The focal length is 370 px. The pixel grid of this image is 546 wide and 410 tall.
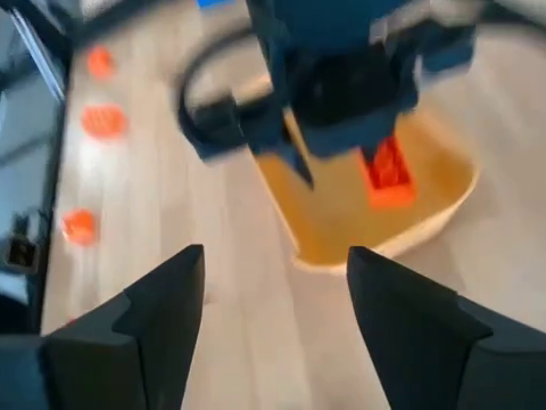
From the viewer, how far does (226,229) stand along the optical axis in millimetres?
401

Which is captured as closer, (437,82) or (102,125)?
(437,82)

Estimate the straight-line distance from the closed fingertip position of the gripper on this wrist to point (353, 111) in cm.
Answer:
10.0

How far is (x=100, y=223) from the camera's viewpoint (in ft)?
1.56

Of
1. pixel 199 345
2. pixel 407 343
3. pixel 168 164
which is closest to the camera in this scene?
pixel 407 343

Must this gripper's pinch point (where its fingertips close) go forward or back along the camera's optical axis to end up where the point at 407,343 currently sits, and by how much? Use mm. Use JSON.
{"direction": "back", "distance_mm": 33}

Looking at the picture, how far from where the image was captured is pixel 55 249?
19.25 inches

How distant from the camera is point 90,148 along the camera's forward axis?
55.0 centimetres

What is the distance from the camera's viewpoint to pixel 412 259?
32.4cm

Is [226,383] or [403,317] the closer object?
[403,317]

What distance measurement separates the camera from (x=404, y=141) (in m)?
0.36

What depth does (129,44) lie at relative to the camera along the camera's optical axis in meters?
0.62

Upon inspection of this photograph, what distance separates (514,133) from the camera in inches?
13.21

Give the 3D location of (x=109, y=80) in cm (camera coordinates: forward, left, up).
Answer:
(60.2, 28.2, 21.5)

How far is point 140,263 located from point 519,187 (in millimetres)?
385

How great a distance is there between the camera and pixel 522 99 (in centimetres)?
34.4

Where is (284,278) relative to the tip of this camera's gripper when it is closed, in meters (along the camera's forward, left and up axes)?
(0.247, -0.011, -0.053)

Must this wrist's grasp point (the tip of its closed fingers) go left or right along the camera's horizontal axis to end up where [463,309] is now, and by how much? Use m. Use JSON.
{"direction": "right", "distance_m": 0.035}

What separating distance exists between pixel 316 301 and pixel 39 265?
392 mm

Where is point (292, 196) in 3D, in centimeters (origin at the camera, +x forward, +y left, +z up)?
(36.2, -1.8, 0.8)

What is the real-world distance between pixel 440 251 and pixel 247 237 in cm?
18.1

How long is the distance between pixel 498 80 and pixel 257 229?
0.27m

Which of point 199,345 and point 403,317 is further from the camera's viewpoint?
point 199,345

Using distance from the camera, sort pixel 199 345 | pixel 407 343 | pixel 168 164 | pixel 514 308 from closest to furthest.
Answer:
pixel 407 343 < pixel 514 308 < pixel 199 345 < pixel 168 164

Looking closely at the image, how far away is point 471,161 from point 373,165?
0.226 ft

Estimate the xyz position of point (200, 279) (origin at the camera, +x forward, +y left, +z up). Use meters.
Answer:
(0.098, 0.020, -0.020)

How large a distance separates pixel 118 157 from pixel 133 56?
0.21m
